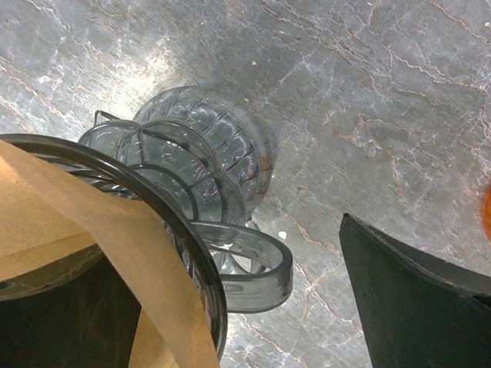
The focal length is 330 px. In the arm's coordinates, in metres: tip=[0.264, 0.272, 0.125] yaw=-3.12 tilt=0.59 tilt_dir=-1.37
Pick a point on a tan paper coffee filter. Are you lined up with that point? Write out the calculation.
Tan paper coffee filter: pixel (17, 214)
Spot straight below the gripper: (247, 223)
Error right in the image ≈ -0.068 m
Error up in the image ≈ 0.021 m
Image right, in the arm's axes = (cos(yaw), sin(yaw)) = (cos(-3.12), sin(-3.12)) = (-1.000, -0.022)
Image up, in the arm's axes = (-sin(yaw), cos(yaw)) = (0.022, -1.000)
Move = error right × image right + error up × image up = -0.068 × (-1.000, -0.022) + 0.021 × (0.022, -1.000) = (0.068, -0.020) m
New position = tip + move = (0.264, 0.272) + (0.068, -0.020) = (0.332, 0.252) m
Distance to move = √(0.068² + (-0.020)²) = 0.071 m
Lined up (within 0.02 m)? 0.071 ≥ 0.02, so no
